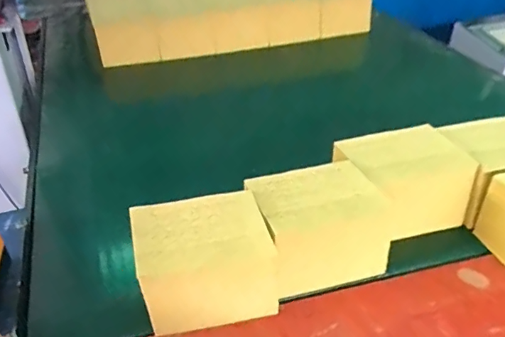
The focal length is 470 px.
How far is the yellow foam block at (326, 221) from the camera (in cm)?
66.4
